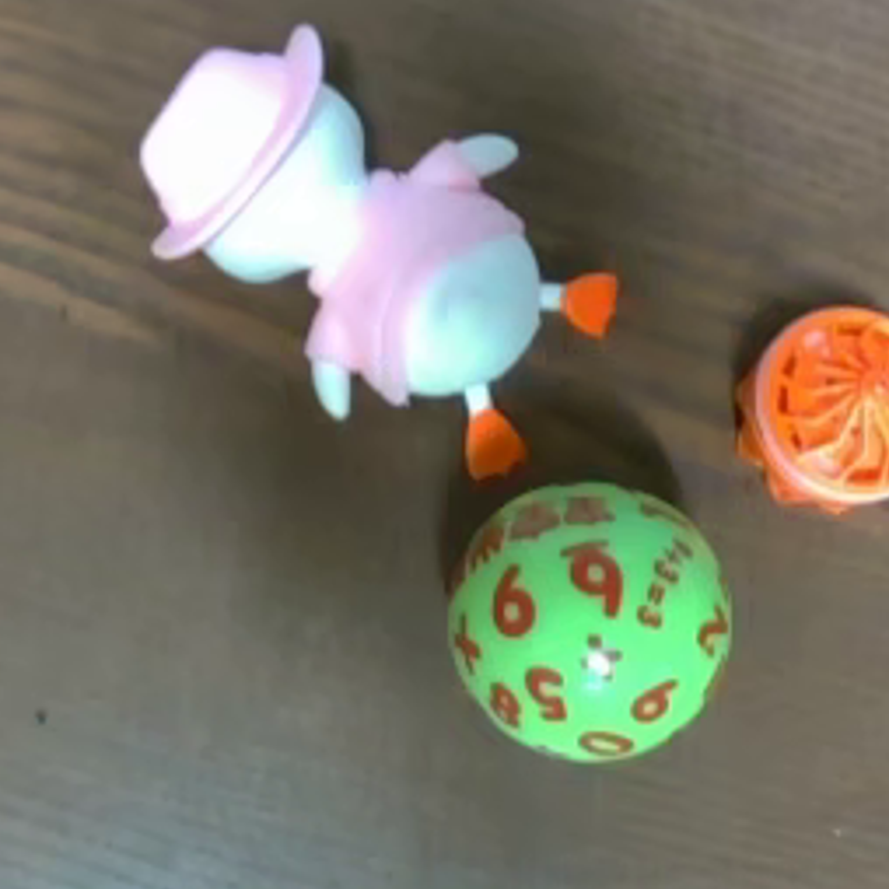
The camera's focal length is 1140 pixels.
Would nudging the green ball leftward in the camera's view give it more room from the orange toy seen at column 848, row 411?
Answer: yes
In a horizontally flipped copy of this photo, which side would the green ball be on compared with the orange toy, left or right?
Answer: right
